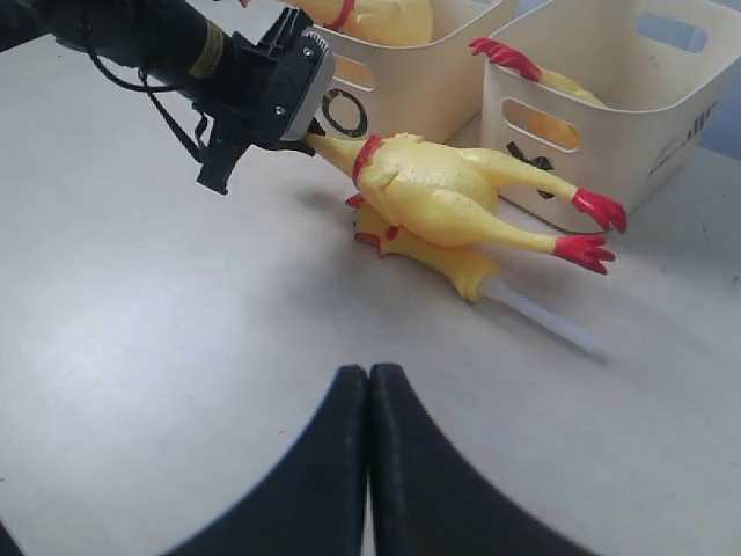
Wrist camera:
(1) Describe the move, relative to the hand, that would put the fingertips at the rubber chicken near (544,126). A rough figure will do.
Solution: 6 inches to the right, 0 inches up, 16 inches forward.
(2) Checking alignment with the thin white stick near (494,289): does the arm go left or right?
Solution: Right.
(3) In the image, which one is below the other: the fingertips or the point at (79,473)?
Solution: The point at (79,473).
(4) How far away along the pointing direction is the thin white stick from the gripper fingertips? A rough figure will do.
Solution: 14 inches.
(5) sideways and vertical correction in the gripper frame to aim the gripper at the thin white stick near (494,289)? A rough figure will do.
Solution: 5 inches to the right, 5 inches down.
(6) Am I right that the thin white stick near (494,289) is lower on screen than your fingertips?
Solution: No.
